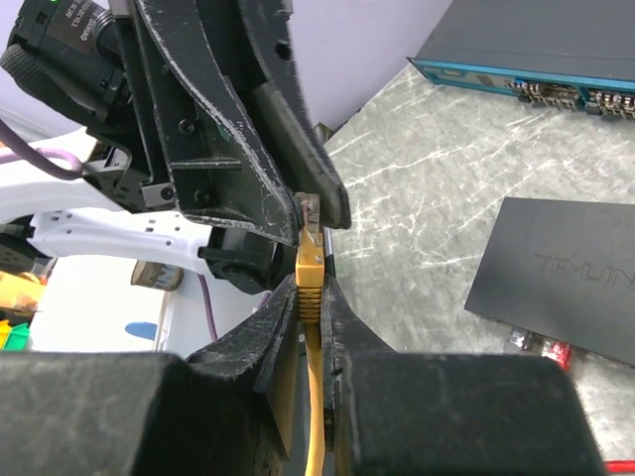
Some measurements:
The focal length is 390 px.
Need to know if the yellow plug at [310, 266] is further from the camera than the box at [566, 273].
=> No
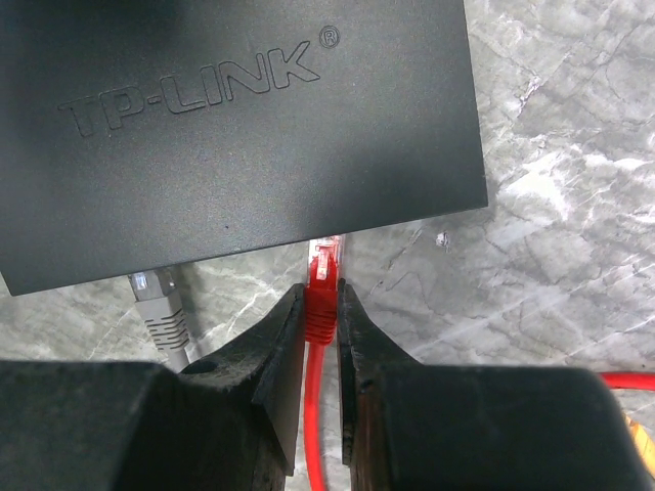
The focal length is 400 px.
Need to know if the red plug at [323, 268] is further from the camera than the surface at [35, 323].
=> No
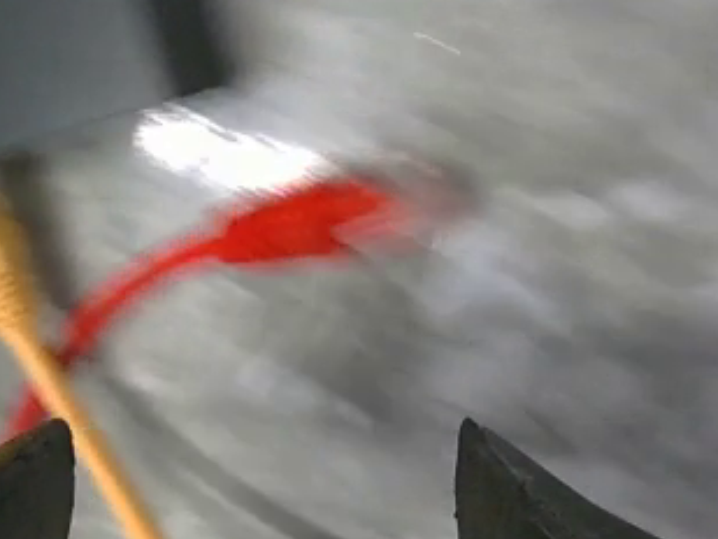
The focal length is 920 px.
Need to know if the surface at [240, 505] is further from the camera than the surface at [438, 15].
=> Yes
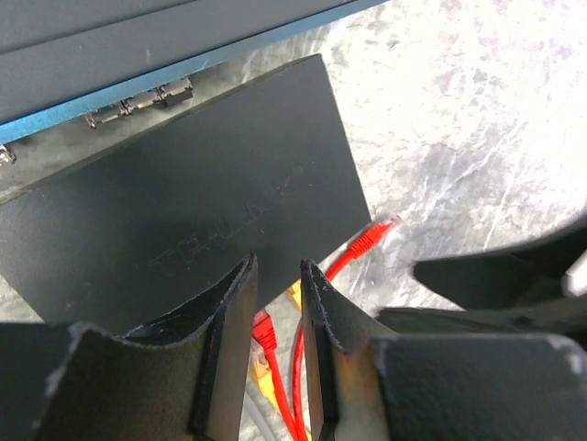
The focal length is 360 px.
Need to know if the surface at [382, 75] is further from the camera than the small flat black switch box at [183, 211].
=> Yes
